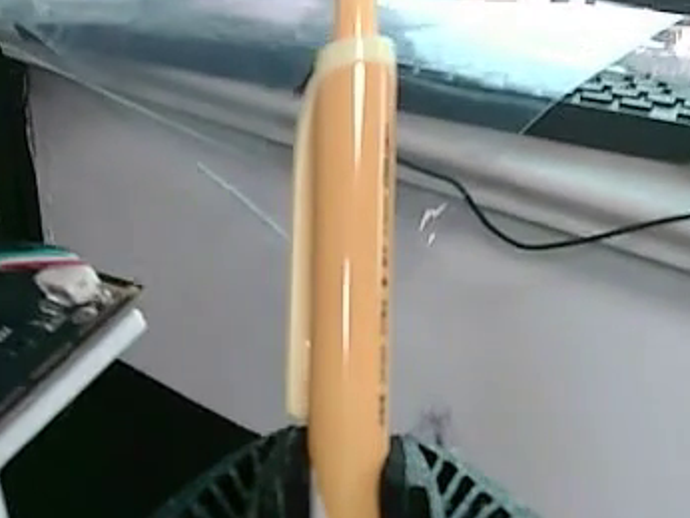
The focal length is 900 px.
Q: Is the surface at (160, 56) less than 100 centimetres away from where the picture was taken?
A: yes
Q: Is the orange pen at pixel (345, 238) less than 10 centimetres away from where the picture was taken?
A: no
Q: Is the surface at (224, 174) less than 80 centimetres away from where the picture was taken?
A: yes
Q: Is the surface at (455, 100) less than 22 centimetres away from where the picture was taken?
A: no
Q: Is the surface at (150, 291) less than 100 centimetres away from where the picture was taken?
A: yes
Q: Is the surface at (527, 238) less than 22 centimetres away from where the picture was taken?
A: no
